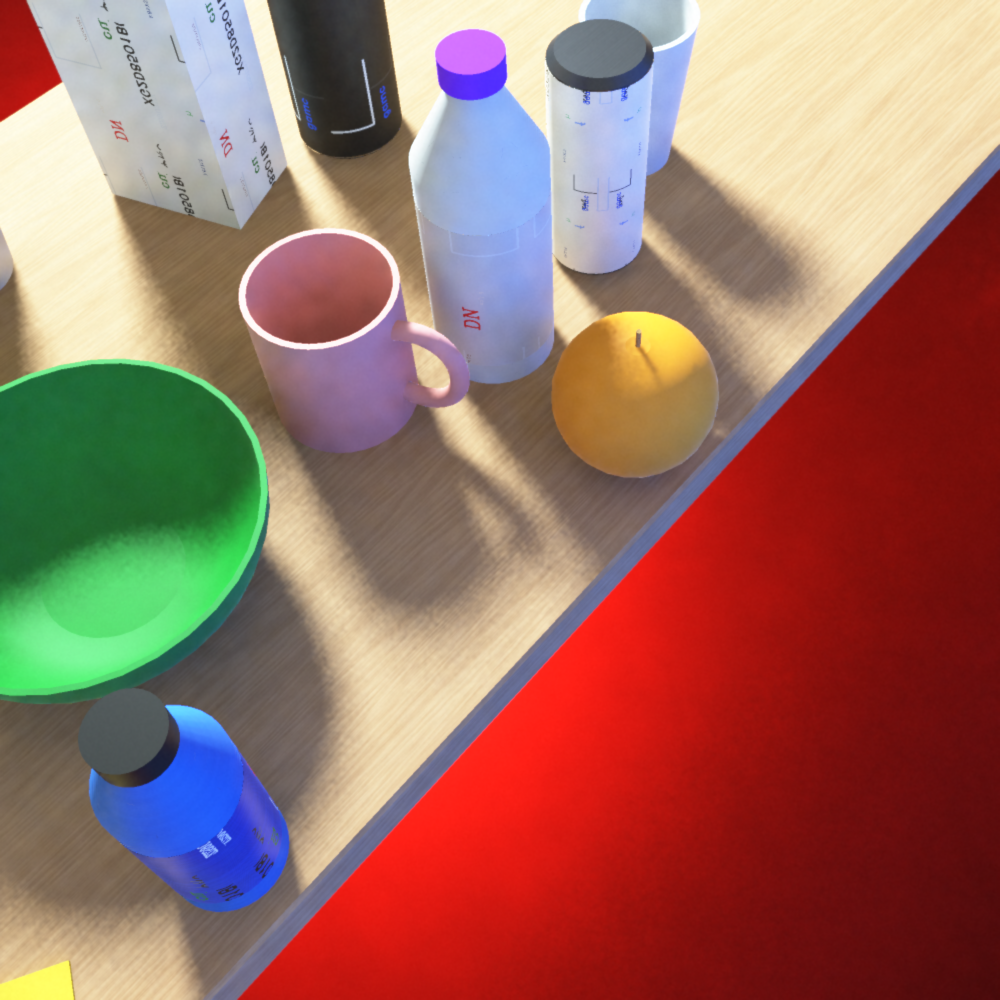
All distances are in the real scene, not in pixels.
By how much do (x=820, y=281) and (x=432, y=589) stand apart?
28.5cm

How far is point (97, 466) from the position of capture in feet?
1.958

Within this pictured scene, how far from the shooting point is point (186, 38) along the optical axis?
595 millimetres

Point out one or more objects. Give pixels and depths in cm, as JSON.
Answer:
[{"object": "bowl", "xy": [119, 524], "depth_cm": 58.8}, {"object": "bottle", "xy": [182, 799], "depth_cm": 40.0}]

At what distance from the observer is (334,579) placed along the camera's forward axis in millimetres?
569

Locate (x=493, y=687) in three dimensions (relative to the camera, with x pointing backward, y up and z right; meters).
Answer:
(-0.534, -0.086, -0.003)

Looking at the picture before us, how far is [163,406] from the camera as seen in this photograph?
58.5 centimetres

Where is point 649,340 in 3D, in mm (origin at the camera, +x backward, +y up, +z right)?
(-542, 74, 70)

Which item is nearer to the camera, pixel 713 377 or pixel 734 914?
pixel 713 377

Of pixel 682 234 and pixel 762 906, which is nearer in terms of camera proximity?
pixel 682 234

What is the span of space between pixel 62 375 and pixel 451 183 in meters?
0.217

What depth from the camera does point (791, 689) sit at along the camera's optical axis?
1.257m

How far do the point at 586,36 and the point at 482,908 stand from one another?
0.859 metres

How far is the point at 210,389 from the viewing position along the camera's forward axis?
0.559 m

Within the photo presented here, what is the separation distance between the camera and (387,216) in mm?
701

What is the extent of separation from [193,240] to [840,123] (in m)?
0.404

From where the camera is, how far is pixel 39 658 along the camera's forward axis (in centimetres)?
54.4

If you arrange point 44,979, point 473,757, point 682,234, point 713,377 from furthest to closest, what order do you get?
point 473,757, point 682,234, point 713,377, point 44,979
